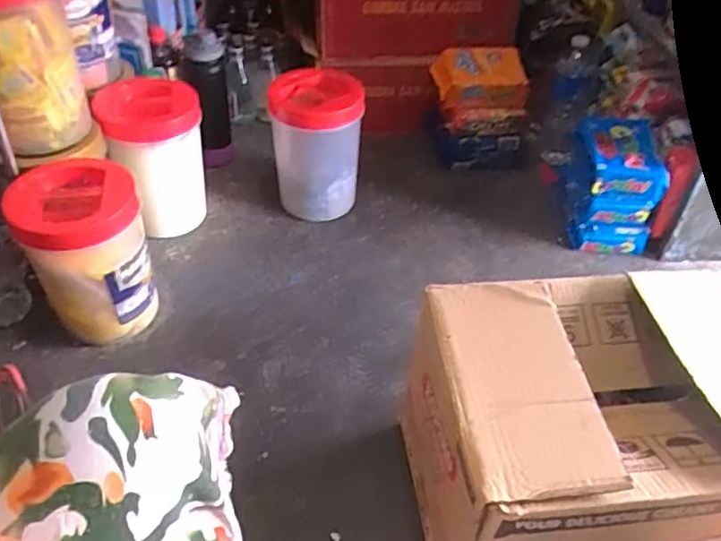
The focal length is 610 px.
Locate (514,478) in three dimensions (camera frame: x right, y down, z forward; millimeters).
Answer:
(125, 170, 497)

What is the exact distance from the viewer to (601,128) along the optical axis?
1.032 metres

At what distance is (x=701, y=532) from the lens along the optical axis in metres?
0.541

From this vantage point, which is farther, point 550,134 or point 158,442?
point 550,134

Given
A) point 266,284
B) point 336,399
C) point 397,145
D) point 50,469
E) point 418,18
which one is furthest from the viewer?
point 397,145

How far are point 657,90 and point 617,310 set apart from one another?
0.595m

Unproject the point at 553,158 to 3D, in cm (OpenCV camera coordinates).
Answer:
(40.4, -23.6, 128.1)

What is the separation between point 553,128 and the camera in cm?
123.9

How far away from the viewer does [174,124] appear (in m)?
0.956

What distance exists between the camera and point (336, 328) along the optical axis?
97.1 centimetres

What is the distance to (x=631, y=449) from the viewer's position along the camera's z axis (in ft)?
1.797

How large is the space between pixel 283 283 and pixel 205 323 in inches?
5.59

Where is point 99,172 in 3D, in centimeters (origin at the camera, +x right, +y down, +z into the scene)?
(-35.5, -13.4, 83.0)

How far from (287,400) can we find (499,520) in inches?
17.12

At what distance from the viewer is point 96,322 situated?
89.3 centimetres

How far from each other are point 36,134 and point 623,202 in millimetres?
911

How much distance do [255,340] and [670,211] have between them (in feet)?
2.344

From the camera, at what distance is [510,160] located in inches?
50.16

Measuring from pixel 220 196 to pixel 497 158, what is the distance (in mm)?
568

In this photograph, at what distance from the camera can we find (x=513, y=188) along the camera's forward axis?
51.86 inches

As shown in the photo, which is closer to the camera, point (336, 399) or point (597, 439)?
point (597, 439)

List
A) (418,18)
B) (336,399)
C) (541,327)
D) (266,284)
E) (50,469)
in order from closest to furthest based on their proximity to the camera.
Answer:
1. (50,469)
2. (541,327)
3. (336,399)
4. (266,284)
5. (418,18)

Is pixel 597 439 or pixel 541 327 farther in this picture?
pixel 541 327
